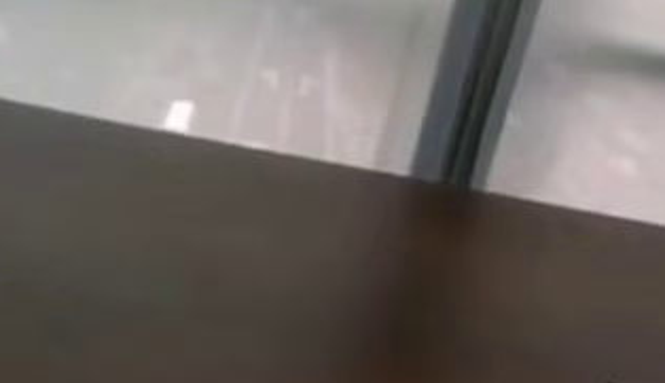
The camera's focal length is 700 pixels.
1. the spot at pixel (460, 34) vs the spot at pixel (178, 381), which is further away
The spot at pixel (460, 34).
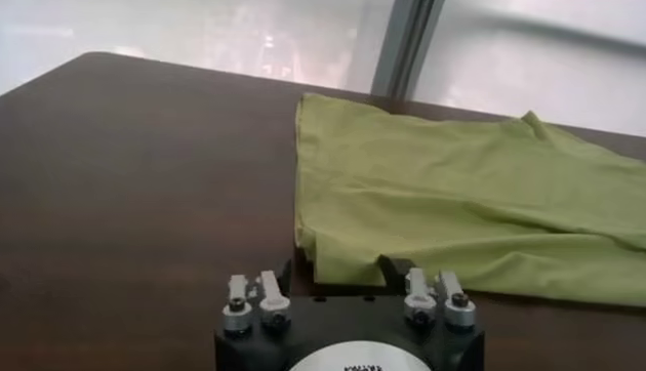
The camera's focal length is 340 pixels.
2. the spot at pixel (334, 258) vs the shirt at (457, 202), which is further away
The shirt at (457, 202).
